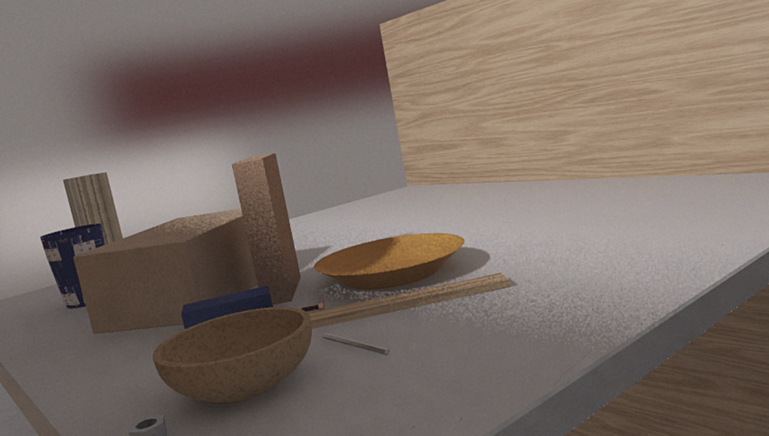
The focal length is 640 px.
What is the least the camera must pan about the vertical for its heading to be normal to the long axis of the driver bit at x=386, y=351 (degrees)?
49

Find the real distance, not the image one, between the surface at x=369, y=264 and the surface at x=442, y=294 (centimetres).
17.1

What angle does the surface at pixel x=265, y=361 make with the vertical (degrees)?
8

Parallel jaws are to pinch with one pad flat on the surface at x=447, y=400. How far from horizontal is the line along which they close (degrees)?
90

